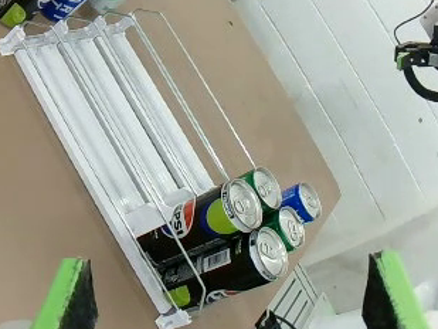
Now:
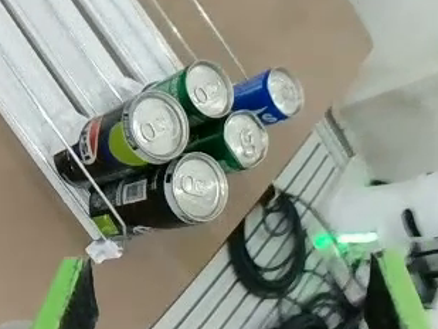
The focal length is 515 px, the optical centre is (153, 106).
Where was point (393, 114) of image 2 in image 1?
[337, 276]
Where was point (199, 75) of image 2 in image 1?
[259, 177]
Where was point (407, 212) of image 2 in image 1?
hidden
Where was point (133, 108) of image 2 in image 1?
[228, 189]
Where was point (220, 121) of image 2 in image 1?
[275, 212]
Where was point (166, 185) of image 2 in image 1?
[251, 247]
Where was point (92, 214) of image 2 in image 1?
[169, 288]
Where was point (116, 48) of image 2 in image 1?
[171, 166]
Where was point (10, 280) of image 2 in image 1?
out of view
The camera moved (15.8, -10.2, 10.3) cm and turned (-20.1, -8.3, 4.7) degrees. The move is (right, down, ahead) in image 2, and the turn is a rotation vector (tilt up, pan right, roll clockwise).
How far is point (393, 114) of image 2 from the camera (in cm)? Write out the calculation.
Same point in image 1: (337, 276)
Lens distortion: too large to triangulate
Estimated depth ~ 195.5 cm
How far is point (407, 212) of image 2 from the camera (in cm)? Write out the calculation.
Same point in image 1: hidden, so can't triangulate
Estimated depth ~ 77.3 cm
